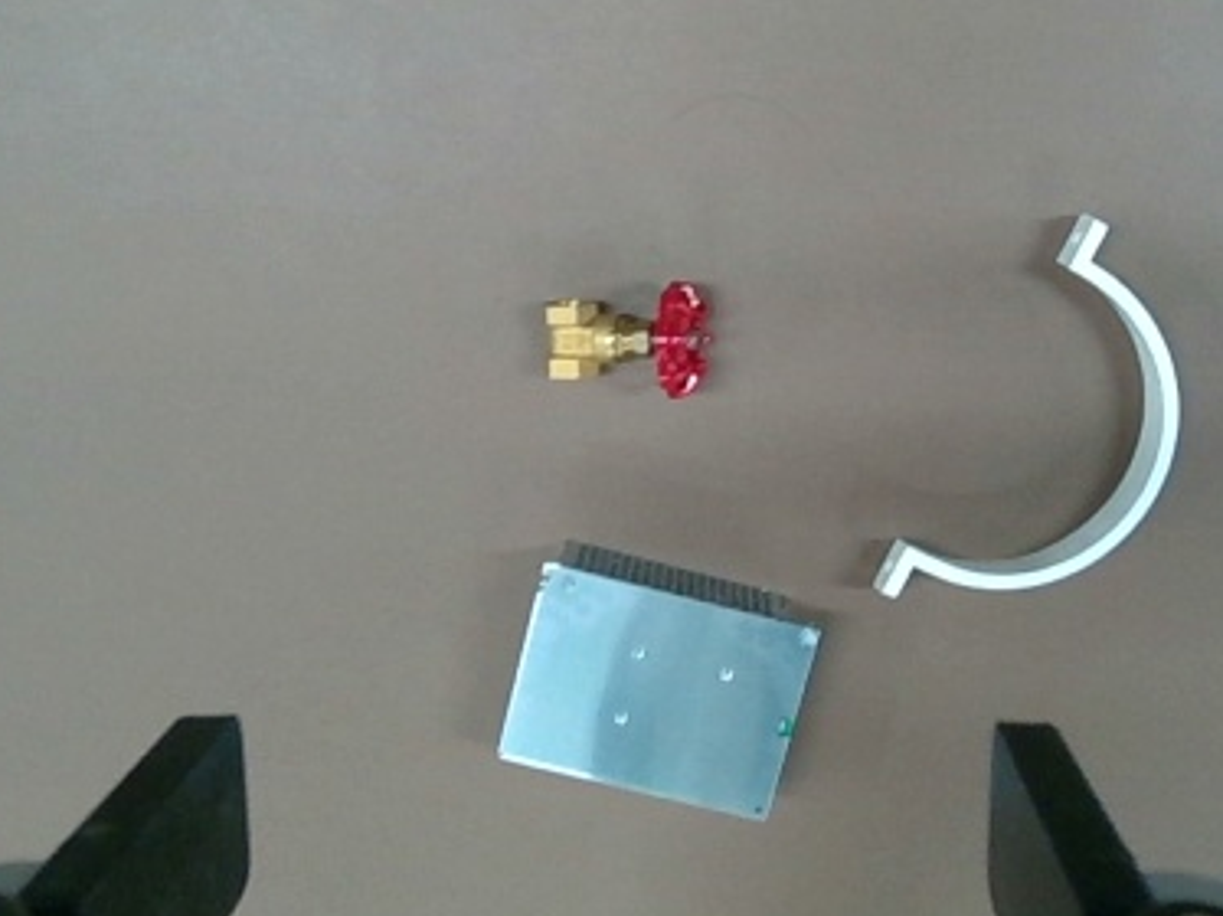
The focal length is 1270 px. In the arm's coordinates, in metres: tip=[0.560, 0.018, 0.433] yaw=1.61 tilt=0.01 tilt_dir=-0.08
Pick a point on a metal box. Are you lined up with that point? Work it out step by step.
Metal box: at (662, 675)
Going straight down, the gripper lands at: (676, 367)
Gap right in the image ≈ -0.010 m
Gap up in the image ≈ -0.144 m
Image right, in the arm's axes = (cos(yaw), sin(yaw)) = (cos(1.61), sin(1.61)) = (-0.039, 0.999)
Image up, in the arm's axes = (-sin(yaw), cos(yaw)) = (-0.999, -0.039)
Move = gap right * image right + gap up * image up = -0.010 * (-0.039, 0.999) + (-0.144) * (-0.999, -0.039) = (0.144, -0.004) m
New position = tip + move = (0.560, 0.018) + (0.144, -0.004) = (0.704, 0.014) m
Length of the move = sqrt(0.144^2 + (-0.004)^2) = 0.144 m
Lined up (within 0.02 m)? 0.144 >= 0.02, so no
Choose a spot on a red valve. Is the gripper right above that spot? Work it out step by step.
Red valve: at (681, 338)
Going straight down, the gripper lands at: (676, 367)
Gap right in the image ≈ 0.003 m
Gap up in the image ≈ 0.013 m
Image right, in the arm's axes = (cos(yaw), sin(yaw)) = (cos(1.61), sin(1.61)) = (-0.039, 0.999)
Image up, in the arm's axes = (-sin(yaw), cos(yaw)) = (-0.999, -0.039)
Move = gap right * image right + gap up * image up = 0.003 * (-0.039, 0.999) + 0.013 * (-0.999, -0.039) = (-0.013, 0.002) m
New position = tip + move = (0.560, 0.018) + (-0.013, 0.002) = (0.547, 0.020) m
Length of the move = sqrt((-0.013)^2 + 0.002^2) = 0.013 m
Lined up (within 0.02 m)? 0.013 < 0.02, so yes
